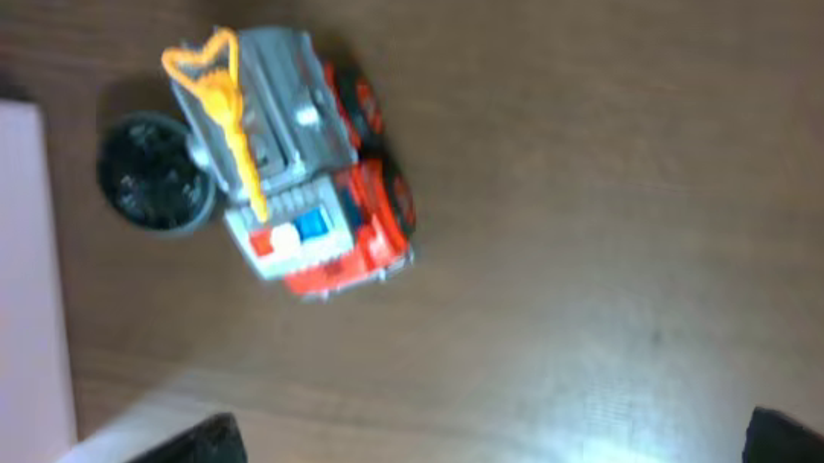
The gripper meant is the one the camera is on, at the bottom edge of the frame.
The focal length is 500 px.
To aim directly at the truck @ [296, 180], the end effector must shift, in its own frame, up.
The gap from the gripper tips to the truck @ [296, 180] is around 0.11 metres.
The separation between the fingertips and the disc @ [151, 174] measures 0.20 metres.
